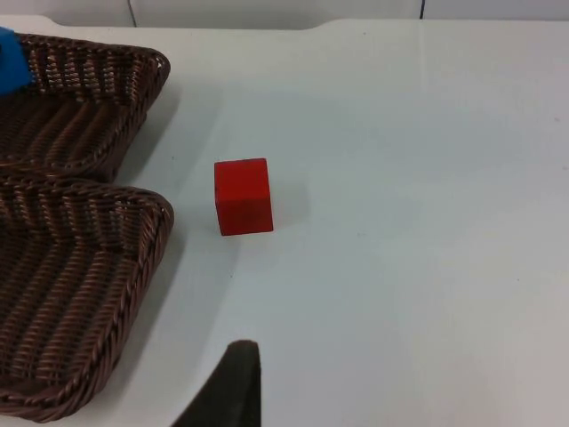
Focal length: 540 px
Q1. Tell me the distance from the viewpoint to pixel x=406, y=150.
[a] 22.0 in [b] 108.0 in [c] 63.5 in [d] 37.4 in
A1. a

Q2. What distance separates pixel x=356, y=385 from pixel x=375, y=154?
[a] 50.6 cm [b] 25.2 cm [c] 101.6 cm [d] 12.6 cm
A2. b

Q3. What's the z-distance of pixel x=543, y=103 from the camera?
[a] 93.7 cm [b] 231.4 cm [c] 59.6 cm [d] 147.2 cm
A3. c

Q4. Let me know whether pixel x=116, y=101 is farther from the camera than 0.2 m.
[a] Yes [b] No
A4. a

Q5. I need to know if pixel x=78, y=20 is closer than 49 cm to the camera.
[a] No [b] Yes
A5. a

